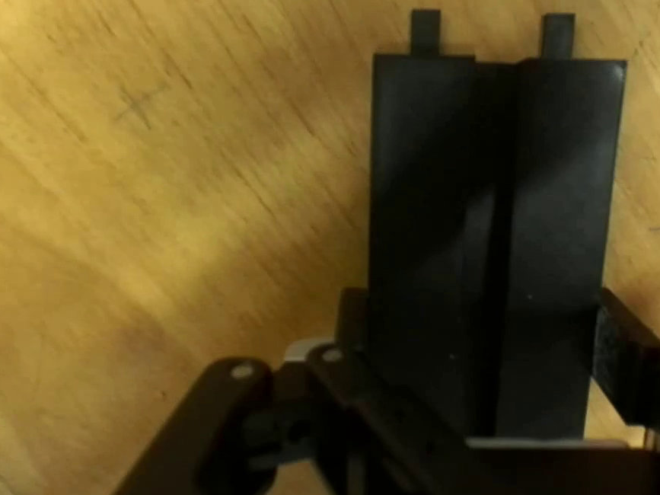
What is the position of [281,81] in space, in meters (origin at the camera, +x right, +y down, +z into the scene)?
(-0.013, -0.046, 0.155)

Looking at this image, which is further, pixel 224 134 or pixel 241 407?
pixel 224 134

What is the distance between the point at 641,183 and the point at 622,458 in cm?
9.3

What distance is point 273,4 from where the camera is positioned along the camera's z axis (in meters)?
0.150

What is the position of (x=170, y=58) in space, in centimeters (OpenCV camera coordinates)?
(-4.3, -5.2, 15.5)

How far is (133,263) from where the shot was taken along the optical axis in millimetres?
169

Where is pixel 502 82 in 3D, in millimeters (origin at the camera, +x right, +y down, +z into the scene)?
(45, -43, 141)

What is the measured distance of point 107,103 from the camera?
0.159 m

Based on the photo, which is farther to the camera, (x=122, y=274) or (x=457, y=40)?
(x=122, y=274)

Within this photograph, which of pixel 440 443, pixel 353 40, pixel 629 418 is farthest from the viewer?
pixel 353 40

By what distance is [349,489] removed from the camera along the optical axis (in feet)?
0.343

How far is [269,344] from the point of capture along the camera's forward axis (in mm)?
172

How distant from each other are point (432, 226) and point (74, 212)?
0.103 m

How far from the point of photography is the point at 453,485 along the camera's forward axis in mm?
76

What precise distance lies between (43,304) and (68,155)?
4.6 centimetres

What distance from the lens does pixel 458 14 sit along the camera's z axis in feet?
0.485

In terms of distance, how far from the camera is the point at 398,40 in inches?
5.91

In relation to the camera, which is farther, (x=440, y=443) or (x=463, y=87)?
(x=463, y=87)

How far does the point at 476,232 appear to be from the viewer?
149mm

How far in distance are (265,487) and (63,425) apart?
9.5cm

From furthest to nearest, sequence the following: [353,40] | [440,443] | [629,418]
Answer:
[353,40] → [629,418] → [440,443]

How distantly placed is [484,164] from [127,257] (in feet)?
0.347

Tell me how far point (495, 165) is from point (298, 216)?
5.7 cm
